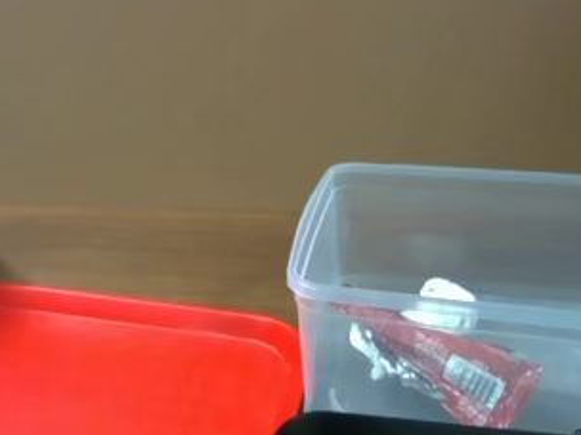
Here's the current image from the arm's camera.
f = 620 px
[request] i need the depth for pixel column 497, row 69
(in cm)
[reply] 55.9 cm.
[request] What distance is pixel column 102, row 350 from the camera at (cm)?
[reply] 41.8 cm.
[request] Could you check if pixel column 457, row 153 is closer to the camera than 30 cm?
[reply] Nope.
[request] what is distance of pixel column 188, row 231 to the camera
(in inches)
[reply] 23.1 in.
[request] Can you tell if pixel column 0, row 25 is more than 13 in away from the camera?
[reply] Yep.
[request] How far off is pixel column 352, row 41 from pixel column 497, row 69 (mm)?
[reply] 131 mm.
